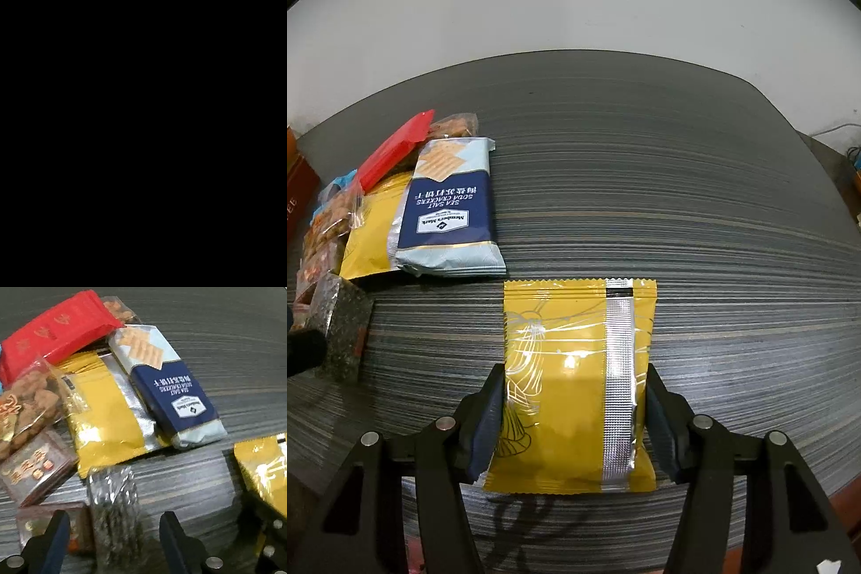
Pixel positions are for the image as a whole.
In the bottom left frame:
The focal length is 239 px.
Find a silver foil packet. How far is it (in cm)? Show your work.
Position in the image: (114, 514)
Edge pixels: (91, 521), (140, 513)
Apparent span = sqrt((140 - 91)**2 + (521 - 513)**2) = 50 px
True span ~ 3.1 cm
Depth = focal length * true span / apparent span = 239 * 3.1 / 50 = 14.8 cm
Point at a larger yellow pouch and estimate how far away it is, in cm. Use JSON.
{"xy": [108, 413], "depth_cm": 18.3}
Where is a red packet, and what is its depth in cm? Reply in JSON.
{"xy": [54, 335], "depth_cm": 18.3}
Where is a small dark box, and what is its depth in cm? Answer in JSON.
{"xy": [79, 527], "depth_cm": 14.9}
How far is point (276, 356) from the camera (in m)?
0.239
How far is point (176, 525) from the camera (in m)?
0.100
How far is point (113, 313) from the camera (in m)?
0.197
